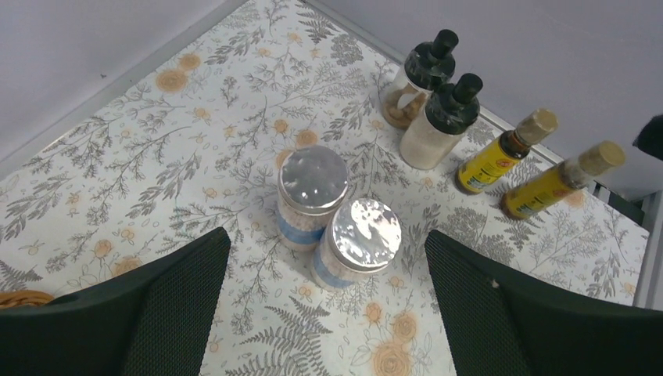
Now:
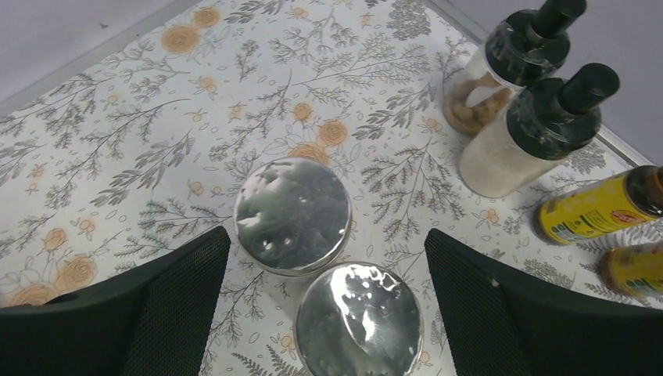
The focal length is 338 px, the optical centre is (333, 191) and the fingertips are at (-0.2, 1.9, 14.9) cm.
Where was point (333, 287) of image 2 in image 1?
[351, 210]
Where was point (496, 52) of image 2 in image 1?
[412, 70]
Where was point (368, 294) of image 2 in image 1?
[370, 212]
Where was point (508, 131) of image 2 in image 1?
[428, 120]
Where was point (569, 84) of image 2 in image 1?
[457, 86]
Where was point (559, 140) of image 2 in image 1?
[458, 121]
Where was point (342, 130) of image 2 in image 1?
[312, 136]
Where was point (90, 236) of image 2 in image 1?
[132, 241]
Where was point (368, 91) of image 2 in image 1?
[326, 105]
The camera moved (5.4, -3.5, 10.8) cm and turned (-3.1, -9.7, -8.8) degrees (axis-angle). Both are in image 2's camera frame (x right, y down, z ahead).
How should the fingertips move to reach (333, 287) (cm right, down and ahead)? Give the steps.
Same point in image 1: (351, 210)
Lens distortion: small
With the camera's turn undone = (351, 210) rotated by (3.1, 9.7, 8.8) degrees = (407, 199)
Shift in y = 199 - 287 = -88 px
Pixels from centre = 199 - 191 = 8 px
Depth = (focal length * move down - pixels from centre * move ahead) / shift = (338 * (-3.5) - 8 * 10.8) / (-88) = (-1183 - 86.4) / (-88) = -1269.4 / (-88) = 14.4 cm
Right of the camera = (x - centre x) * depth / focal length = (333 - 333) * 14.4 / 338 = 0.0 cm
Down from the camera = (y - centre y) * depth / focal length = (287 - 191) * 14.4 / 338 = 4.1 cm
Offset = (right, down, depth) - fingertips = (0.0, 4.1, 14.4) - (-0.2, 1.9, 14.9) = (0.2, 2.2, -0.5) cm
If I closed now, would that point be between the fingertips? maybe
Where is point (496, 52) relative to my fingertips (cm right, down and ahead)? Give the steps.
Same point in image 1: (412, 70)
Lens distortion: small
With the camera's turn undone = (412, 70) rotated by (3.1, 9.7, 8.8) degrees = (499, 60)
Shift in y = 60 - 52 = 8 px, too small to triangulate
Depth by eye: about 26.4 cm
Right of the camera: about 13.0 cm
Down from the camera: about -11.0 cm
Offset = (right, down, depth) - fingertips = (13.0, -11.0, 26.4) - (-0.2, 1.9, 14.9) = (13.2, -12.9, 11.5) cm
If I closed now, would that point be between the fingertips? no
